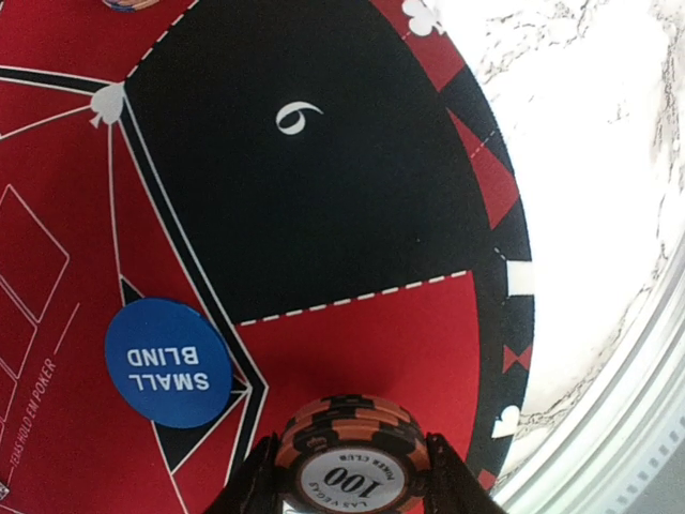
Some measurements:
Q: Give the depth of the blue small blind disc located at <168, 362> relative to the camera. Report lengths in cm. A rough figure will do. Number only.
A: 11
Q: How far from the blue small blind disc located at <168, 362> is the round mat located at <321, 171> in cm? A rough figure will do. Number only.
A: 8
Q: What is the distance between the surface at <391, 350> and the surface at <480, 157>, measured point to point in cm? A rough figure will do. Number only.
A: 7
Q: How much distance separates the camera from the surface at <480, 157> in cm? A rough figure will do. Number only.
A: 11
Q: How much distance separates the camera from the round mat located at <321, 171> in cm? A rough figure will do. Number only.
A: 10
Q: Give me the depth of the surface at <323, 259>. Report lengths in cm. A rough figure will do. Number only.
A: 11
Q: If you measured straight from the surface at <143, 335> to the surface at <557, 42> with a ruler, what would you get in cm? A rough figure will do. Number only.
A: 18
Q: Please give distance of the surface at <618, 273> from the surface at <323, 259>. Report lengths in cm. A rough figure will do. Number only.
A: 12
